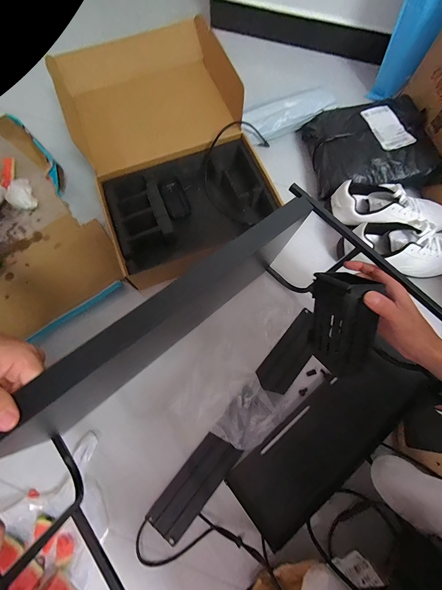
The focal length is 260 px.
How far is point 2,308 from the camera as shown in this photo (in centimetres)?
55.2

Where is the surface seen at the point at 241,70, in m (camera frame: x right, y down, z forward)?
(0.068, -0.730, 0.832)

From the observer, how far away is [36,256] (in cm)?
60.9

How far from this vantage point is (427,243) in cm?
52.7

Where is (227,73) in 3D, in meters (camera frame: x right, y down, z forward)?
(0.017, -0.566, 0.654)

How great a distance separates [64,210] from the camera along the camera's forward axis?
2.091 ft

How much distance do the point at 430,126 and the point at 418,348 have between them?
621 mm

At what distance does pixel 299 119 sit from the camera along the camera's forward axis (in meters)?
0.646

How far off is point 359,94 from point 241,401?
93.6 centimetres

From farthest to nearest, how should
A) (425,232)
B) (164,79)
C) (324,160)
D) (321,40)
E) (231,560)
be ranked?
(321,40) > (164,79) > (324,160) > (425,232) > (231,560)

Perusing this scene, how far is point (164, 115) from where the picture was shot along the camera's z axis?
64.2 cm

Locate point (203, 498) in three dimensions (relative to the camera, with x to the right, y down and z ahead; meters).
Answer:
(-0.031, 0.366, 0.460)

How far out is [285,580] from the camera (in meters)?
0.404

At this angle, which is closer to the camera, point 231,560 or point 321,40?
point 231,560

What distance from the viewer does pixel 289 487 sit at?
0.476 metres

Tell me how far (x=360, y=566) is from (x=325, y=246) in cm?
55.7

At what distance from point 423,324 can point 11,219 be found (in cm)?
85.9

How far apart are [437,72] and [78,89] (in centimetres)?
84.5

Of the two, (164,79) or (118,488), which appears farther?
(164,79)

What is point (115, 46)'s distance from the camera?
2.080ft

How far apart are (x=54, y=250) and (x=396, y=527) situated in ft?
2.767

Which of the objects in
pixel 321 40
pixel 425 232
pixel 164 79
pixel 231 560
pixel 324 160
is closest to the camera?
pixel 231 560

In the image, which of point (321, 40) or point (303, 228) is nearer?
point (303, 228)
